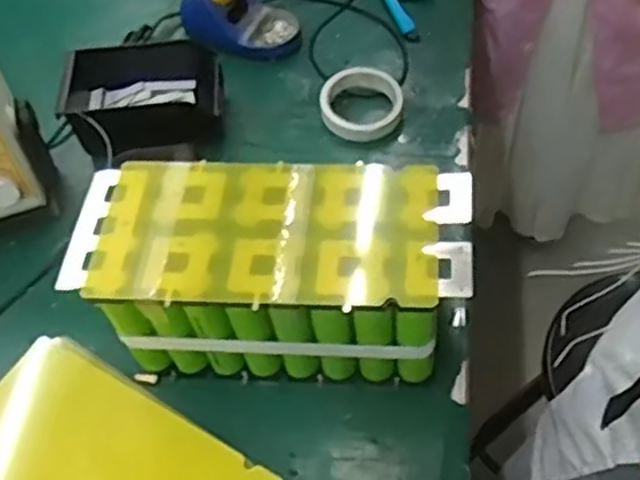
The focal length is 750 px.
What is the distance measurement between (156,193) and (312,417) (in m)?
0.236

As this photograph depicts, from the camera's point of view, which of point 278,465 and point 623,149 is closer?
point 278,465

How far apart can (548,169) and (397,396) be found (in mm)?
802

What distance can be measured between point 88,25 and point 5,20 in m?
0.110

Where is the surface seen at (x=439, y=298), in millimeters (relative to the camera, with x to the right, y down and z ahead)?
(89, 44, 550)

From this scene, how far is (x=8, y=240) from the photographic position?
2.593ft

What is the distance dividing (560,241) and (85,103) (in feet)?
3.157

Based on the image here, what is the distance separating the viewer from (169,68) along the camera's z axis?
0.884 meters

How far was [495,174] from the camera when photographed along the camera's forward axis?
136.2 cm

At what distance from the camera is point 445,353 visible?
0.670 m

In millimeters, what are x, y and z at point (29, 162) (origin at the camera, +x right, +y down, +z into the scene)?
(-286, -76, 749)

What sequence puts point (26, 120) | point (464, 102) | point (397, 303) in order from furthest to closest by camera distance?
point (464, 102) → point (26, 120) → point (397, 303)

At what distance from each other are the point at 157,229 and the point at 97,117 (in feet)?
0.760

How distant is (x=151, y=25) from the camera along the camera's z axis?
0.991 m

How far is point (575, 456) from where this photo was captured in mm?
661

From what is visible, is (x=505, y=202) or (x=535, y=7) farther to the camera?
(x=505, y=202)

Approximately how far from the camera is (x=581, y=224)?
4.794 feet

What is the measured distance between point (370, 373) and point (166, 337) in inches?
7.11

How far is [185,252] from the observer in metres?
0.600

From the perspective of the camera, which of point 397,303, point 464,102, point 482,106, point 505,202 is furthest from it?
point 505,202

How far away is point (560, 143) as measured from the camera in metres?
1.280

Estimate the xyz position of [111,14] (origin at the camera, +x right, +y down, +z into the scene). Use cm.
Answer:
(-28.1, -30.5, 102.1)

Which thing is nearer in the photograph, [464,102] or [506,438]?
[464,102]
